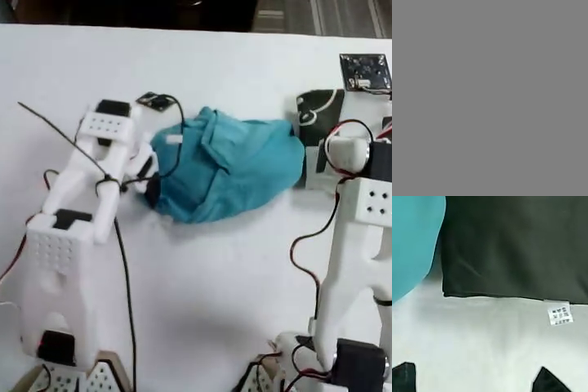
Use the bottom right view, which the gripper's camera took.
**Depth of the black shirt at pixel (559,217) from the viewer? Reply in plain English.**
Depth: 8.6 inches.

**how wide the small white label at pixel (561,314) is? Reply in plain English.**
Approximately 0.5 inches.

